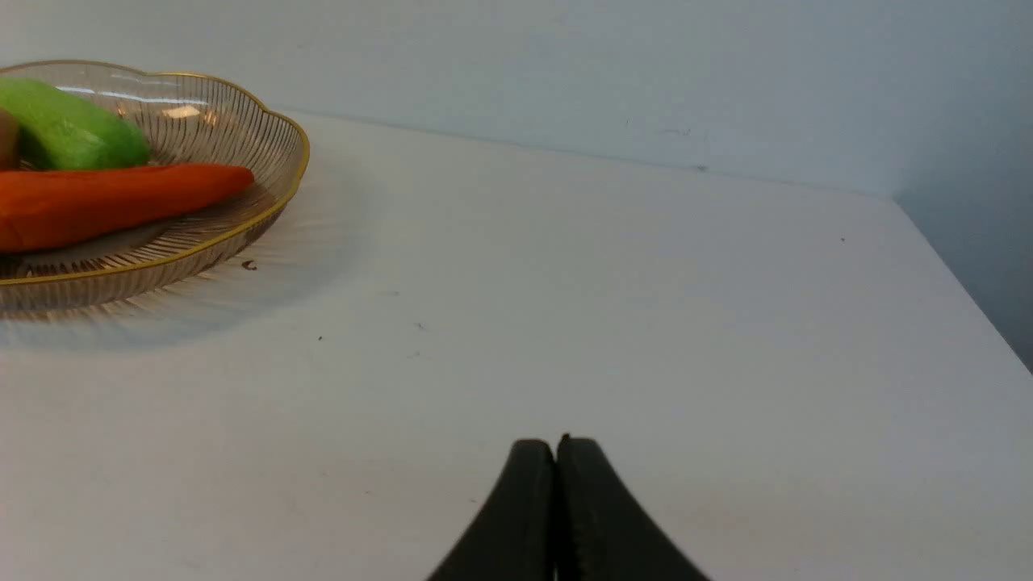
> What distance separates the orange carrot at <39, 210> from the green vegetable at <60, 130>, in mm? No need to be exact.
77mm
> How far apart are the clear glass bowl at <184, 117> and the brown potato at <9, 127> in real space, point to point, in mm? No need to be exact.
109mm
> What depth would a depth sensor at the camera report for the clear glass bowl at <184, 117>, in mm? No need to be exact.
483mm
